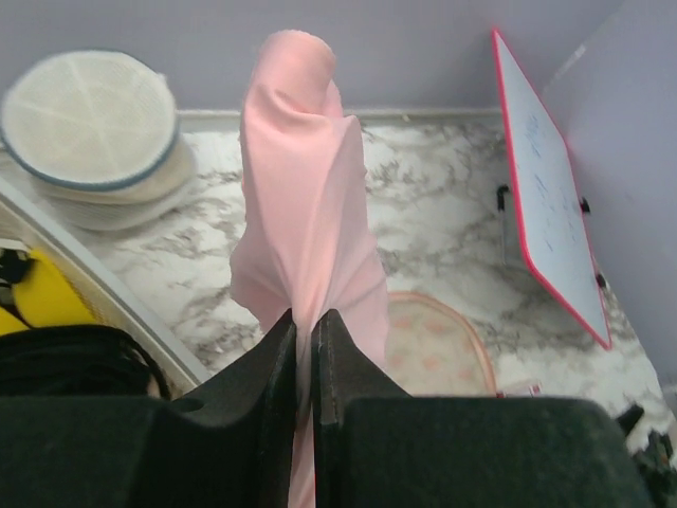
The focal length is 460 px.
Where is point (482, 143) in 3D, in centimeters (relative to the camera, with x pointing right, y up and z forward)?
(25.7, 19.6, 82.0)

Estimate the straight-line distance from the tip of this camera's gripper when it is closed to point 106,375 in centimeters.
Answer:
27.7

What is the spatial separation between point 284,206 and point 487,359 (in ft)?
1.829

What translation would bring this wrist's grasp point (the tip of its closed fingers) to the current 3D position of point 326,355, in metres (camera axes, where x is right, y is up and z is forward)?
(0.007, -0.002, -0.049)

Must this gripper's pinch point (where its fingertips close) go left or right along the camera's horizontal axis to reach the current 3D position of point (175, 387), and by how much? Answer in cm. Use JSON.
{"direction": "left", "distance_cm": 12.2}

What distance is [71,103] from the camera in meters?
0.450

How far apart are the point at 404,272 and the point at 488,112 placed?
414 millimetres

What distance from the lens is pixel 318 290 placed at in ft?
0.431

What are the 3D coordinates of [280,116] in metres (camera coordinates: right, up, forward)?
(-0.017, 0.040, 0.135)

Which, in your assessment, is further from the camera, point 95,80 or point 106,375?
point 95,80

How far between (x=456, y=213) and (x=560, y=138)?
29.7 centimetres

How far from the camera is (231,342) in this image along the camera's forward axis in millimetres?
516

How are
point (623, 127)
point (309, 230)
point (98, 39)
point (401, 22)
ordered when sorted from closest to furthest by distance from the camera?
point (309, 230), point (98, 39), point (401, 22), point (623, 127)

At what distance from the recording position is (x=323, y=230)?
13.5 centimetres

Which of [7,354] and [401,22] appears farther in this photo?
[401,22]

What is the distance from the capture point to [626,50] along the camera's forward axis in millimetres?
738

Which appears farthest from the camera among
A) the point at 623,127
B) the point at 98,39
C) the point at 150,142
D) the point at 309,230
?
the point at 623,127

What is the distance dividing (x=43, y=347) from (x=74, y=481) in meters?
0.386

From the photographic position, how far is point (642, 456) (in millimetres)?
376

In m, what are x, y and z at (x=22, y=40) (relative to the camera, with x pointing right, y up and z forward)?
(-0.336, 0.227, 0.480)

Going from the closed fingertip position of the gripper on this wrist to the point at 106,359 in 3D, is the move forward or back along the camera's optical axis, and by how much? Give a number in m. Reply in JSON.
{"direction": "forward", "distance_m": 0.205}

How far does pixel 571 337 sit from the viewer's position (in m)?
0.689

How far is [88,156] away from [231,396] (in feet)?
1.433

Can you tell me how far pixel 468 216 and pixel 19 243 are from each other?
23.22 inches

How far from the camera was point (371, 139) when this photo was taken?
0.731 metres

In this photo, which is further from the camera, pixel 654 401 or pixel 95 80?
pixel 654 401

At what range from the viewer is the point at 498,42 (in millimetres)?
670
